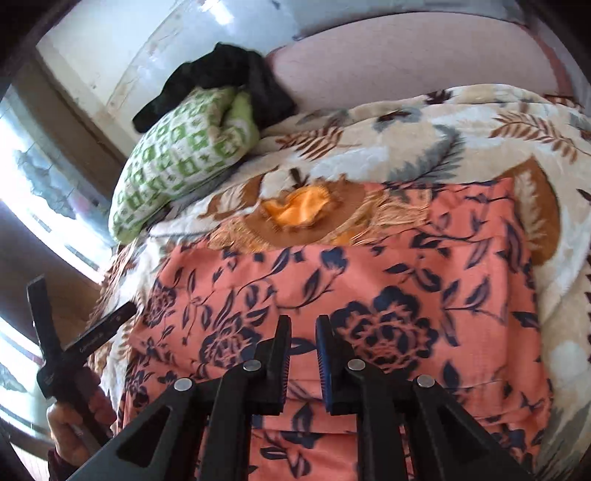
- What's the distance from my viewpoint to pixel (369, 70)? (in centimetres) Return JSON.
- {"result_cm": 28.6}
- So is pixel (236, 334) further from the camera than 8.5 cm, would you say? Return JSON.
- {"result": true}
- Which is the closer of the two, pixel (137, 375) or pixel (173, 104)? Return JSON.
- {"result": "pixel (137, 375)"}
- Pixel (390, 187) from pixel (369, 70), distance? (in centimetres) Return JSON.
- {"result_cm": 27.2}
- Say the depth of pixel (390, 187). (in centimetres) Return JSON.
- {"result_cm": 21.8}
